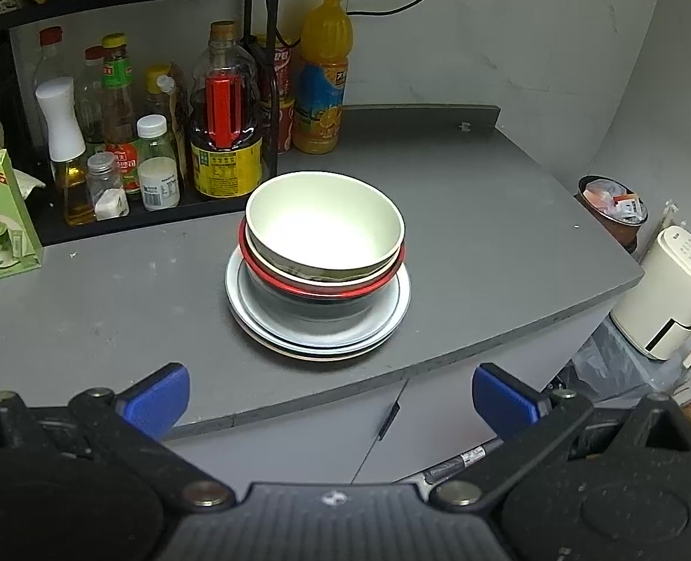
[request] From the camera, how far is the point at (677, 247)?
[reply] Approximately 71.1cm.
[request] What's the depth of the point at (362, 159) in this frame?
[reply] Approximately 70.8cm.
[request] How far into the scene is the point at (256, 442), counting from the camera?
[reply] Approximately 46.7cm.
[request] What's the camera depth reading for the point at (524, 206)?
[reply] Approximately 69.3cm.
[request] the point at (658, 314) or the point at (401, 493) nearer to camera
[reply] The point at (401, 493).
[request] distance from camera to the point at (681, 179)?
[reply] Approximately 91.6cm.
